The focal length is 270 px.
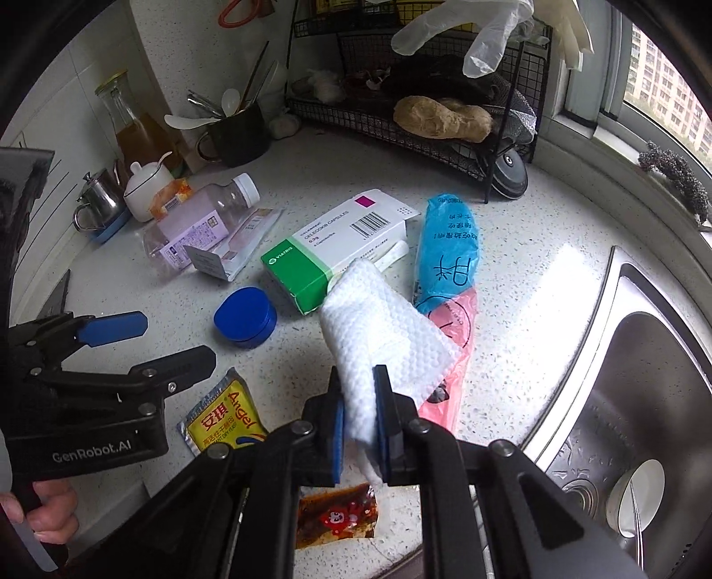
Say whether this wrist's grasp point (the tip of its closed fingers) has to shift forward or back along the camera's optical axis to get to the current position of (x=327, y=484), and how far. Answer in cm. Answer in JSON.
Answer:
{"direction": "back", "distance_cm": 6.7}

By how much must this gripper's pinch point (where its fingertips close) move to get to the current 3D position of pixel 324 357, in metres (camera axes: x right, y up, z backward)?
(-0.025, -0.002, -0.057)

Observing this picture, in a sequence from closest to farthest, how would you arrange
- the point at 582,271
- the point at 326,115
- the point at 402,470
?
the point at 402,470 → the point at 582,271 → the point at 326,115

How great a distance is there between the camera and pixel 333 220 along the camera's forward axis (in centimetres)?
22.3

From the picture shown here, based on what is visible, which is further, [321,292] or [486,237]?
[486,237]

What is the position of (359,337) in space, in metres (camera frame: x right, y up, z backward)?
(0.000, -0.015, -0.114)

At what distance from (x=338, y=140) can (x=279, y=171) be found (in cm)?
10.5

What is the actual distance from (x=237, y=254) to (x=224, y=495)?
23.8 cm

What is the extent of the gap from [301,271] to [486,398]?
156 millimetres

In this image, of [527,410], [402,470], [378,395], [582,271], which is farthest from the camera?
[582,271]

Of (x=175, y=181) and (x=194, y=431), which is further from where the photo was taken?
(x=175, y=181)

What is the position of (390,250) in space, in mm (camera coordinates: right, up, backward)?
(26, 43, -220)

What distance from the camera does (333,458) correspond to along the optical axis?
0.217ft

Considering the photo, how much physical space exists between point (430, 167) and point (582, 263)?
207mm

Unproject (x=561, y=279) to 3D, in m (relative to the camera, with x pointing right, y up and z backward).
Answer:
(0.182, 0.020, -0.193)

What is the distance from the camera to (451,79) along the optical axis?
0.195m

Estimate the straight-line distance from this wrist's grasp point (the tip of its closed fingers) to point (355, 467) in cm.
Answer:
6.6

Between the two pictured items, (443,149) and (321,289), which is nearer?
(321,289)

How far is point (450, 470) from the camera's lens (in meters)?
0.054

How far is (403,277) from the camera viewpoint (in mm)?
214

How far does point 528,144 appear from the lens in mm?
270

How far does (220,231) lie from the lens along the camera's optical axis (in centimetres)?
25.1

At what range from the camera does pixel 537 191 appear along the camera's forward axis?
0.845ft

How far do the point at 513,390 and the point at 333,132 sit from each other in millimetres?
428

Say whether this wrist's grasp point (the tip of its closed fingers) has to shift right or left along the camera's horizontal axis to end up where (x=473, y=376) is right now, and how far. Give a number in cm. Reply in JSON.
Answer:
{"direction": "right", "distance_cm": 7.6}

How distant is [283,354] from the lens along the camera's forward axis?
192mm

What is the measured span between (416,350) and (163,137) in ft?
1.842
